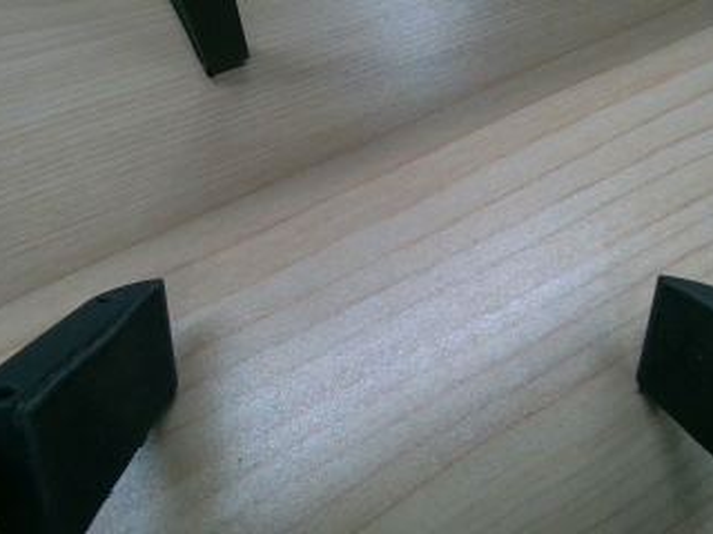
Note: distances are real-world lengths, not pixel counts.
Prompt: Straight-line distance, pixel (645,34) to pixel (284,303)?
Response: About 16.7 centimeters.

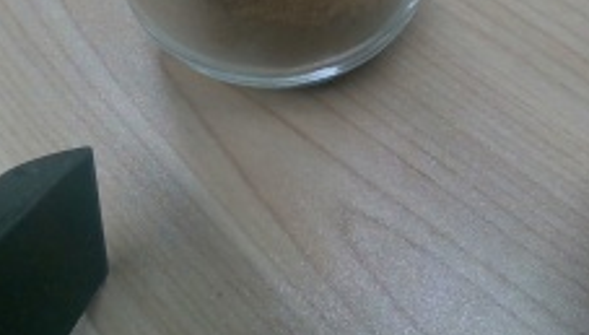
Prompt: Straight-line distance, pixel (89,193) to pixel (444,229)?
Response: About 4.5 centimeters.

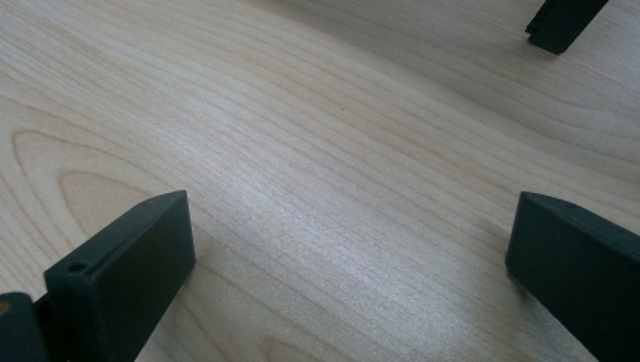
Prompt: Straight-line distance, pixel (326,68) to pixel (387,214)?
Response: About 4.8 centimeters.

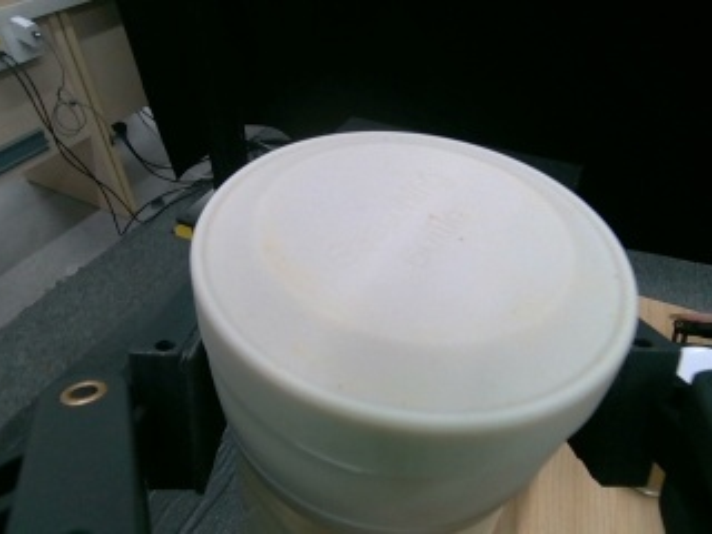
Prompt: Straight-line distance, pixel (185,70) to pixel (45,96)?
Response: About 37.4 centimeters.

